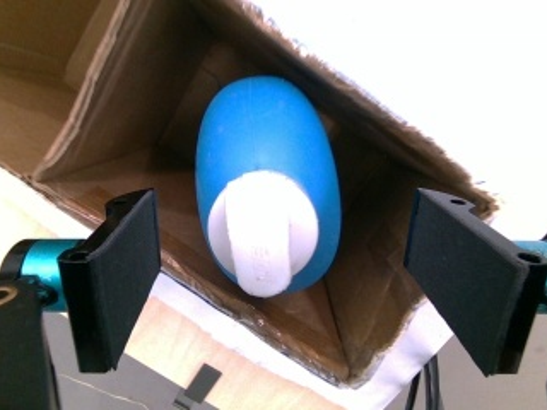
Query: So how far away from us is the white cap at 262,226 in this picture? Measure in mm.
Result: The white cap at 262,226 sits about 98 mm away.
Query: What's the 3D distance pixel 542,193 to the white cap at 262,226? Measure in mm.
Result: Somewhere around 293 mm.
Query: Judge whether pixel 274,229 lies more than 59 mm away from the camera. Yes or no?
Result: yes
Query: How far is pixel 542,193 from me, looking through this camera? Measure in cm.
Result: About 30.0 cm.
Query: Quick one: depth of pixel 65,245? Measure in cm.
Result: Close to 7.9 cm.
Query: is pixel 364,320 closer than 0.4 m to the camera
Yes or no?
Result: yes
